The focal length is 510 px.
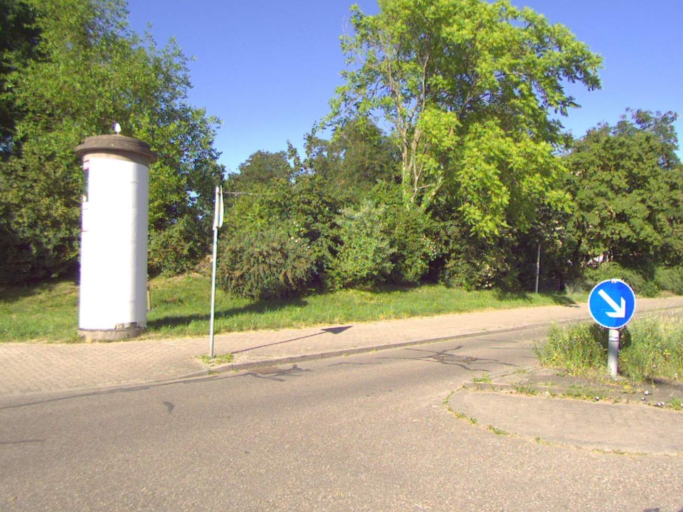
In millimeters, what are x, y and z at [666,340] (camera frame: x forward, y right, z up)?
(6898, 4213, -1055)

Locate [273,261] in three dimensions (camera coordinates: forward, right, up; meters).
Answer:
(17.16, -2.29, -0.20)

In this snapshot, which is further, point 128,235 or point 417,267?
point 417,267

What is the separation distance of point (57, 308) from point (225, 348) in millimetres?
9089

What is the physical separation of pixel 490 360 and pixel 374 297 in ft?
33.4

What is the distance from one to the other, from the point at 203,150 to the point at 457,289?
12966mm

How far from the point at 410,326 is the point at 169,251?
1033cm

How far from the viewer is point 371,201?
64.3 feet

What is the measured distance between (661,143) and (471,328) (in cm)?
3149

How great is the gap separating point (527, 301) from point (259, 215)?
12.1 meters

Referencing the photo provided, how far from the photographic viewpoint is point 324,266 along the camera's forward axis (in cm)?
1951

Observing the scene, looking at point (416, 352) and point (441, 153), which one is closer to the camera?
point (416, 352)

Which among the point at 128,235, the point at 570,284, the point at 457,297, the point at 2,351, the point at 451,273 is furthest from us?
the point at 570,284

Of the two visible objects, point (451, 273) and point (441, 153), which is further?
point (451, 273)

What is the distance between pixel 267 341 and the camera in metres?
10.2

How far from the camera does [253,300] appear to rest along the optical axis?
654 inches

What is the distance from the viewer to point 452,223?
23.4 metres

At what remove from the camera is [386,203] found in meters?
22.4

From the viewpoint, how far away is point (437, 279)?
23392 millimetres

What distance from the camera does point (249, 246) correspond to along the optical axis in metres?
17.2

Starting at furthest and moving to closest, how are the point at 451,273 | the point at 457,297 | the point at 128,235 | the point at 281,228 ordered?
the point at 451,273 > the point at 457,297 > the point at 281,228 > the point at 128,235

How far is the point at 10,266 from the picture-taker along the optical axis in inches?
738

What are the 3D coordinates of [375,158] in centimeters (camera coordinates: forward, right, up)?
(4567, 298, 828)
